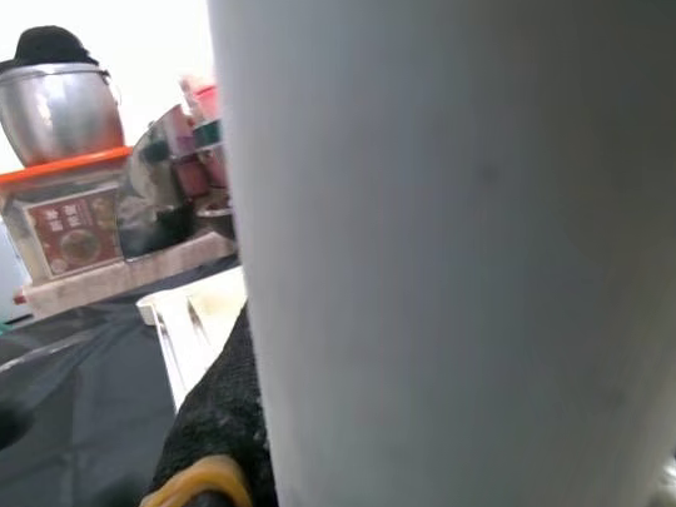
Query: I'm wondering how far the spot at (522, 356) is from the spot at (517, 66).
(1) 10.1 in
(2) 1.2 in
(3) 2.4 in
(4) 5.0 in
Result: 2
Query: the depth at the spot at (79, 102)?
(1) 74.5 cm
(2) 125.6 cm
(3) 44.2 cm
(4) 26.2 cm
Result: 2
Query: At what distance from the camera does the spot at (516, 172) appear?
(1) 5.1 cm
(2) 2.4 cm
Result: 1
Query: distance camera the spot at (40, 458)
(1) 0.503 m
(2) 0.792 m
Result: 1
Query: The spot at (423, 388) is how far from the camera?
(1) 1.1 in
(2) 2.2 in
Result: 2
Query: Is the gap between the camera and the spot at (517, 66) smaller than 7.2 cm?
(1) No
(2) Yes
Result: 2
